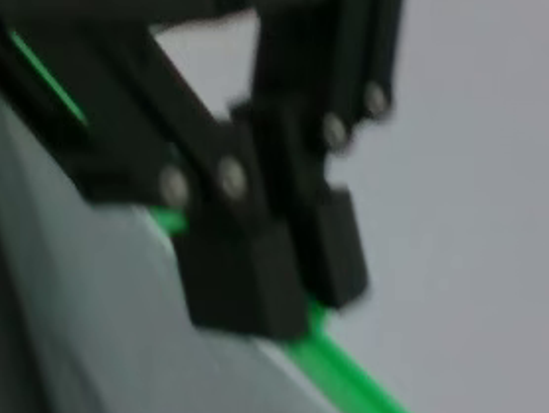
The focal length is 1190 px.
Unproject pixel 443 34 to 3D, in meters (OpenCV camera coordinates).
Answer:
(0.071, -0.073, 0.508)

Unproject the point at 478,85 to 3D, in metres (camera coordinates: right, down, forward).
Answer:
(0.084, -0.050, 0.494)

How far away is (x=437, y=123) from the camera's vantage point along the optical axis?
490 mm

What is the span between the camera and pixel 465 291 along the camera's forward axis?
1.502 ft

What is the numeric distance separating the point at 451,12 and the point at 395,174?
0.080m

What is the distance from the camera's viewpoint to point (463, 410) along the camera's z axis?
17.29 inches

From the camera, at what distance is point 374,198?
0.480m

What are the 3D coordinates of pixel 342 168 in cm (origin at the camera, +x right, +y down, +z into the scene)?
(2.8, -1.5, 48.6)

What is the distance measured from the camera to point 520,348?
445 mm

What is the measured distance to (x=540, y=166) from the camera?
0.475 metres

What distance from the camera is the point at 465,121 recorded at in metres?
0.488

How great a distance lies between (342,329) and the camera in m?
0.460

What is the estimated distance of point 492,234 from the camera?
0.466 m
